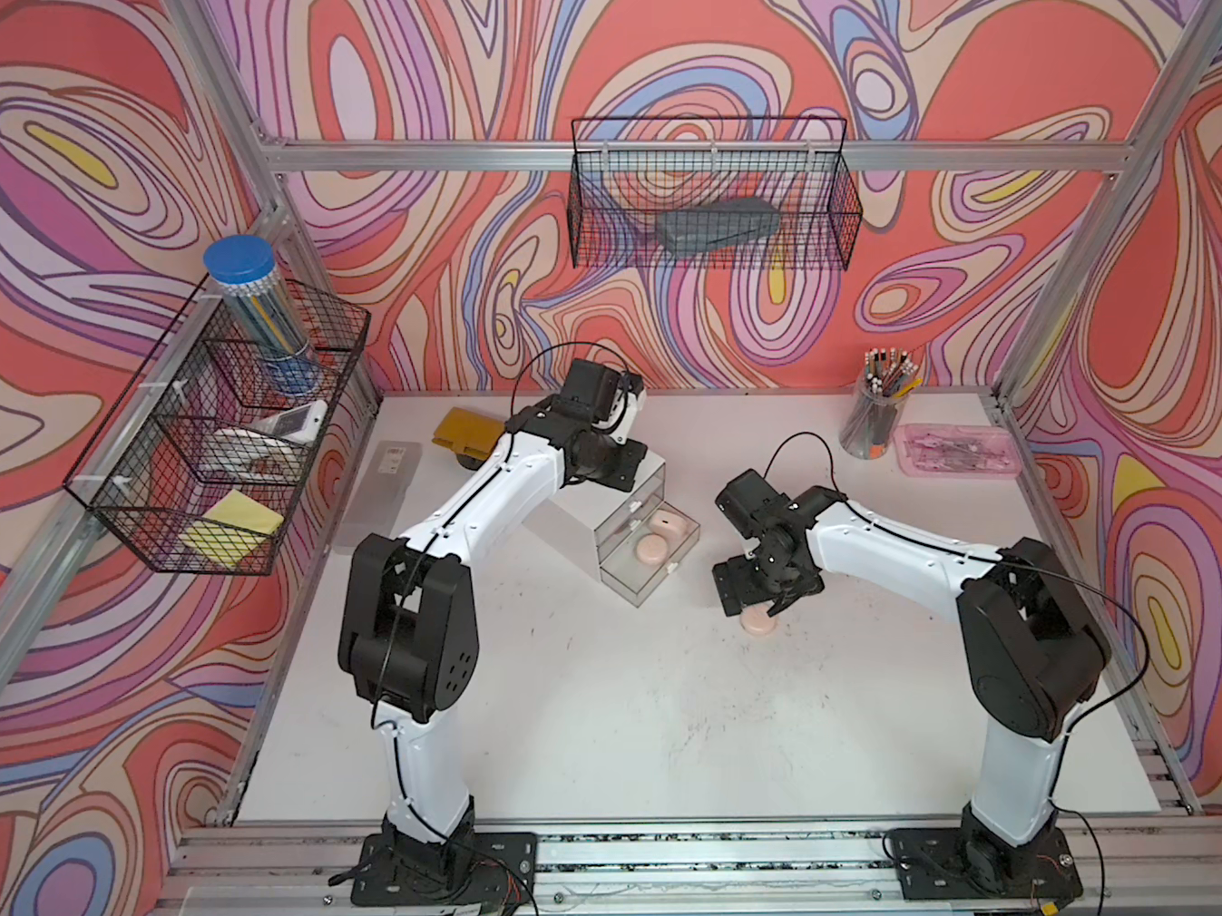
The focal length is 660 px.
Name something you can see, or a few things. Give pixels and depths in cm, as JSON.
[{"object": "white drawer cabinet", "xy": [584, 514], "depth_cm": 88.2}, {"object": "clear bottom drawer", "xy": [638, 549], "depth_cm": 99.7}, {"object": "yellow sticky notes pad", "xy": [238, 528], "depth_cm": 64.1}, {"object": "white item in basket", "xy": [300, 423], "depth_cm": 74.4}, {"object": "dark grey item in basket", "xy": [714, 222], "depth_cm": 90.0}, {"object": "clear pen holder cup", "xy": [876, 404], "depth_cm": 105.5}]
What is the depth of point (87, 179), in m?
0.650
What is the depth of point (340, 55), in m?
0.828
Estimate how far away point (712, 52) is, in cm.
84.5
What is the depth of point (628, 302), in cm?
112.1
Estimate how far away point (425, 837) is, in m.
0.623
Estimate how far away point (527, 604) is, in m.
0.963
